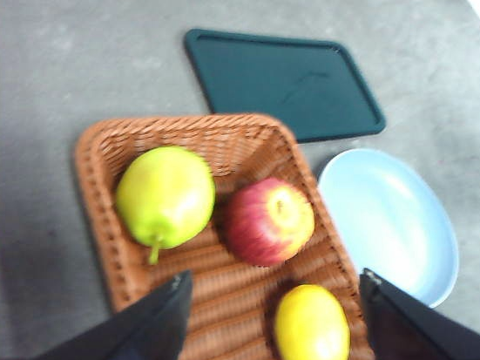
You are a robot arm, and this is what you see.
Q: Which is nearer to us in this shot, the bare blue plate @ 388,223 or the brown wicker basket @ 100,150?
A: brown wicker basket
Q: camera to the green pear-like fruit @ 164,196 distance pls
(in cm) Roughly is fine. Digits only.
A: 28
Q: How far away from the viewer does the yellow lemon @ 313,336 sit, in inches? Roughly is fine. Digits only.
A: 12
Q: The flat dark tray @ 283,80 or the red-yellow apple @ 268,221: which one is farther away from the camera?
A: flat dark tray
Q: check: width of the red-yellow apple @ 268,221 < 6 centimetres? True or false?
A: False
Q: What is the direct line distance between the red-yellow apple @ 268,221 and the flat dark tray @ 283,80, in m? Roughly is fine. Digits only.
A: 0.27
